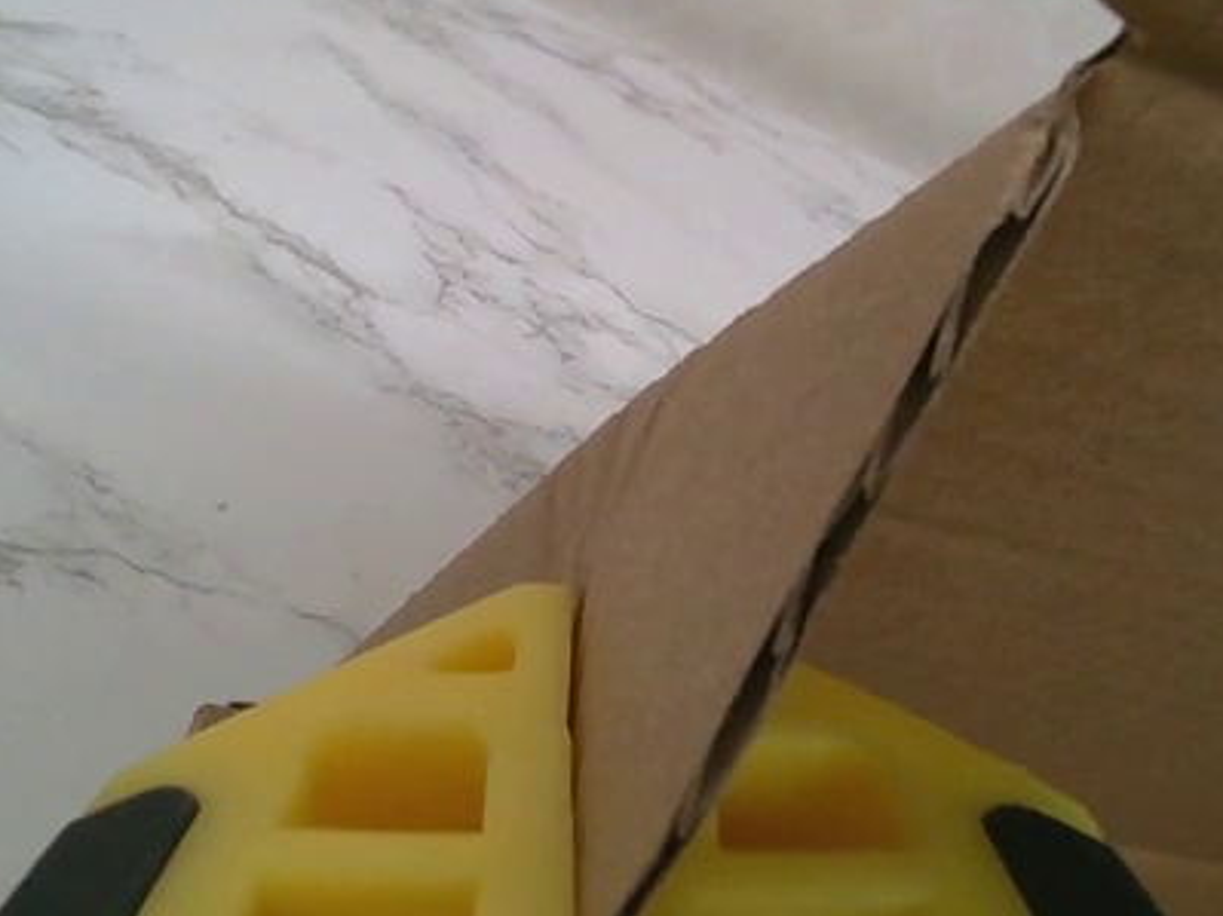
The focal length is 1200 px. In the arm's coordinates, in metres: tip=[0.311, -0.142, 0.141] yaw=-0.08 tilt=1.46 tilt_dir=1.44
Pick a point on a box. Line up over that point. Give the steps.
Box: pixel (1147, 458)
Spot straight below the gripper: (593, 672)
Gap right in the picture ≈ 0.042 m
Gap up in the picture ≈ 0.019 m
Picture right, in the arm's axes = (cos(yaw), sin(yaw)) = (cos(-0.08), sin(-0.08)) = (0.997, -0.080)
Picture up, in the arm's axes = (-sin(yaw), cos(yaw)) = (0.080, 0.997)
Move = gap right × picture right + gap up × picture up = 0.042 × (0.997, -0.080) + 0.019 × (0.080, 0.997) = (0.043, 0.016) m
Goal = tip + move = (0.311, -0.142) + (0.043, 0.016) = (0.354, -0.126) m
Length of the move = √(0.043² + 0.016²) = 0.046 m
Lined up before the move (within 0.02 m)? 0.046 ≥ 0.02, so no
